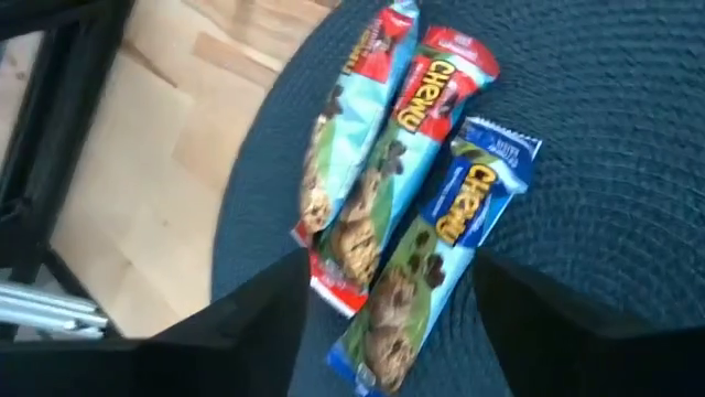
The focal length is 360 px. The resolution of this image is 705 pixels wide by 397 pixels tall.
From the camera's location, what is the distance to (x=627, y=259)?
0.451 feet

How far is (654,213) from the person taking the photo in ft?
0.441

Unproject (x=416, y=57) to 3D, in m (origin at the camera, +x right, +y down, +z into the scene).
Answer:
(0.027, -0.064, 0.162)

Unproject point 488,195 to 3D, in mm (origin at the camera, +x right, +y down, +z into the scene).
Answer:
(51, -1, 140)

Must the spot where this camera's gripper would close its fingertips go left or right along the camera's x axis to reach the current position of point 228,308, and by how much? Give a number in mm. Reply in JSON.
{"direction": "left", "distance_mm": 35}

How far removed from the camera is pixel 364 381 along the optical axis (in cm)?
15.7

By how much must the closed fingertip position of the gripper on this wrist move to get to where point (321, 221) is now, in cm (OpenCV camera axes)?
(-2.8, -0.8, 5.7)

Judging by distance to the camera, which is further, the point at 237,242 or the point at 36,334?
the point at 36,334

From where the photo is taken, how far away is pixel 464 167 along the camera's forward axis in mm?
145

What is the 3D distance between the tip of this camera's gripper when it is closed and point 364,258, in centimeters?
5.4

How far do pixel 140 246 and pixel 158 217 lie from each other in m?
0.029

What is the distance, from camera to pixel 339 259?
0.540 ft

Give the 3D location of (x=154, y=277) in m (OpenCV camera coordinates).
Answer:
(-0.147, 0.057, 0.257)

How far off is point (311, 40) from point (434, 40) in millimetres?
78

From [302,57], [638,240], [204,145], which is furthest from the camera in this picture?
[204,145]

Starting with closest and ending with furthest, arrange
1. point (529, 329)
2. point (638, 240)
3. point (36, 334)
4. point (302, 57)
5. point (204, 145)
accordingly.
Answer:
point (529, 329) < point (638, 240) < point (302, 57) < point (204, 145) < point (36, 334)

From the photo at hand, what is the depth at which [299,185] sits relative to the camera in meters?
0.205

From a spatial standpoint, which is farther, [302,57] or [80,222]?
[80,222]

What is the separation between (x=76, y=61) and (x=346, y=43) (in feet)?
0.773

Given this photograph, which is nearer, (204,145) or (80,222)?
(204,145)

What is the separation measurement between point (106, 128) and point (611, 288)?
0.355 metres

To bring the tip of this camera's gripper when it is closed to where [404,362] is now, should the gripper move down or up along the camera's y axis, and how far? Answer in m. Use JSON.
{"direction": "down", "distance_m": 0.050}

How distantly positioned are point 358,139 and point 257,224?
90mm

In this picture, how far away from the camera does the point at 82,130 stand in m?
0.299

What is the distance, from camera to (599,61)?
0.471 ft

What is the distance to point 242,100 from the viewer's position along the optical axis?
227 millimetres

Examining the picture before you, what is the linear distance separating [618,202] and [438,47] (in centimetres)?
9.7
